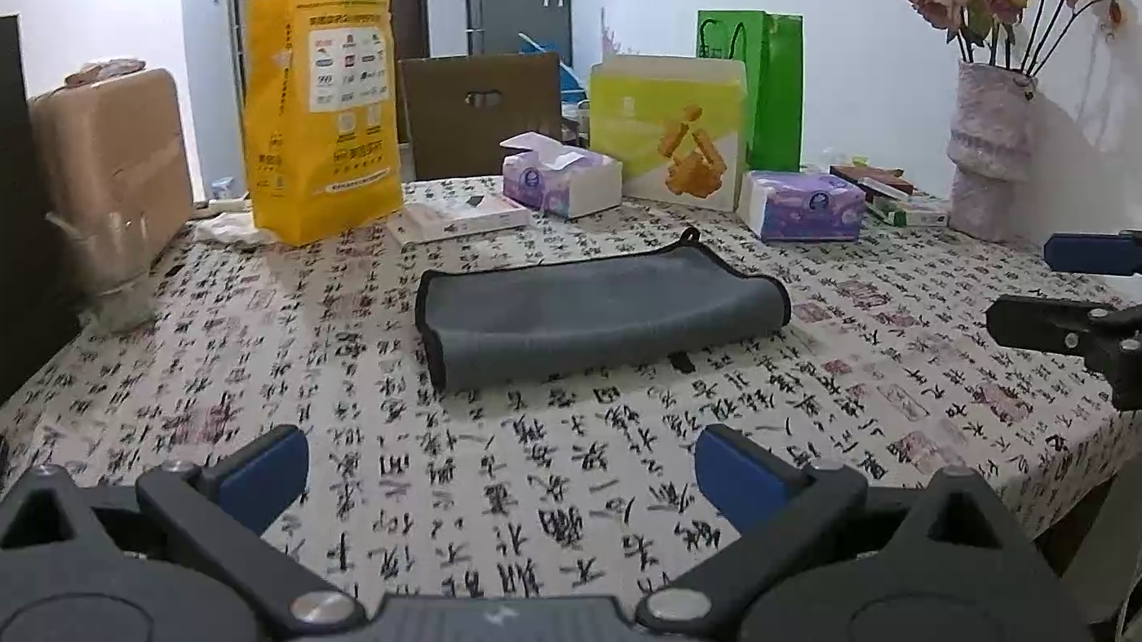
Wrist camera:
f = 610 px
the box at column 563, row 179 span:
16.6 cm
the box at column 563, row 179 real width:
9.0 cm
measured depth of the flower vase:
60.6 cm
